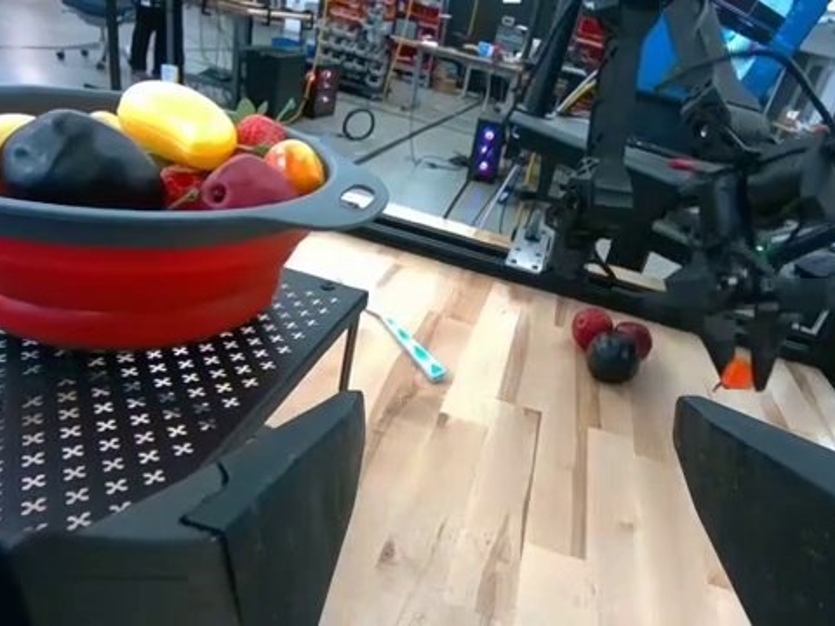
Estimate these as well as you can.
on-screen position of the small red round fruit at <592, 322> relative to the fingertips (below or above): above
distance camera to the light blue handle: 440 millimetres
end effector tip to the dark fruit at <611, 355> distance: 399 millimetres
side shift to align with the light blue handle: 47 millimetres to the left
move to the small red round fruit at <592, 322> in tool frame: 102 millimetres to the right, 129 millimetres down and 399 millimetres forward
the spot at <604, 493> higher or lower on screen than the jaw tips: lower
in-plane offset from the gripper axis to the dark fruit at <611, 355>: 111 millimetres to the right and 143 millimetres down
